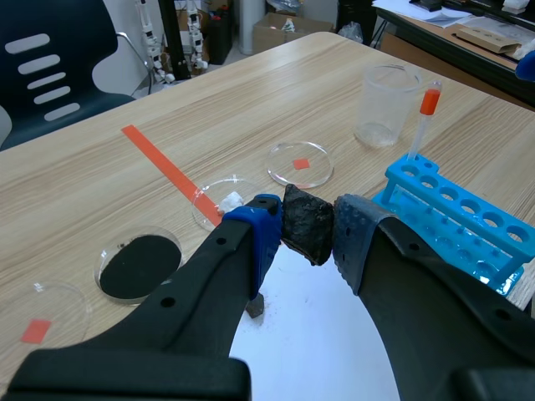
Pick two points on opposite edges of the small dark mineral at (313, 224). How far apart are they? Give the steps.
Actual size: about 2.1 cm
Opposite edges: (283, 224), (332, 225)
Size in the image = sqrt((332 - 283)^2 + (225 - 224)^2) = 49 px
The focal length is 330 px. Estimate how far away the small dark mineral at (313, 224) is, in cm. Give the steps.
Depth = focal length * actual size / size in the image = 330 * 2.1 / 49 = 14.1 cm
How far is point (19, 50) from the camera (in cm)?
84.7
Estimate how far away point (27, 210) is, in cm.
38.5
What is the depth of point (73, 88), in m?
1.018
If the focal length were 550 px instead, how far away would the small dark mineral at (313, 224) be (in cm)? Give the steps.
Depth = focal length * actual size / size in the image = 550 * 2.1 / 49 = 23.6 cm
